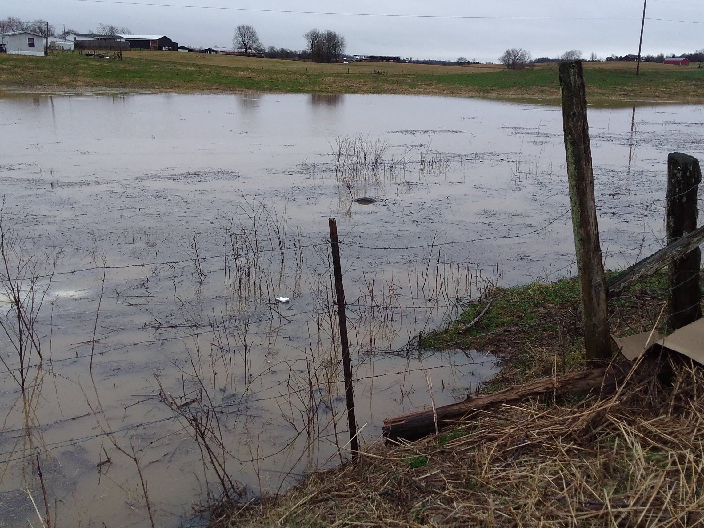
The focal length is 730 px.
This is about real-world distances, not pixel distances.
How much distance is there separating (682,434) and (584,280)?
1.12 m

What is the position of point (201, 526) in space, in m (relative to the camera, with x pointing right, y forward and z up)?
(-0.89, 4.48, -1.57)

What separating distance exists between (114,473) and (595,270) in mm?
3485

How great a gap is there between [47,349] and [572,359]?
15.4ft

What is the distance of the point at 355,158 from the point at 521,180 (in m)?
4.35

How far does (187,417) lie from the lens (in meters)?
4.46

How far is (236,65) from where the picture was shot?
71.5m

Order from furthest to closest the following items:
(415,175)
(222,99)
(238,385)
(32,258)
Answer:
(222,99) > (415,175) > (32,258) > (238,385)

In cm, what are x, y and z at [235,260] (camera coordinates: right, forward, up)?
(-139, 897, 4)

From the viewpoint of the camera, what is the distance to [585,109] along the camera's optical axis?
178 inches

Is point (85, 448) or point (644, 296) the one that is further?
point (644, 296)

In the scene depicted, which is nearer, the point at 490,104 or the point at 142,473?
the point at 142,473

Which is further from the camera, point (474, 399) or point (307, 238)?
point (307, 238)

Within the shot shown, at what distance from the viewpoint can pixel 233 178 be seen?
52.3ft

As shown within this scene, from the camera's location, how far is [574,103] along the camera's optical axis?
4.46m

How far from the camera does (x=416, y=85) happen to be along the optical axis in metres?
58.8

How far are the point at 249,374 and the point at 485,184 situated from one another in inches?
405

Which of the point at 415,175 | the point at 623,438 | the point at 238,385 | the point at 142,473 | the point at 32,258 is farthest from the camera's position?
the point at 415,175

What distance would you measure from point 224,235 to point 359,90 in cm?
4394

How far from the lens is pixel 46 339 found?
7.17m

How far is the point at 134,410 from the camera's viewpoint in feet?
19.4

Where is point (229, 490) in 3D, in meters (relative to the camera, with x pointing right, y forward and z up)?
(-0.79, 4.85, -1.47)

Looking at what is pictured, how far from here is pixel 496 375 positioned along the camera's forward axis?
615cm
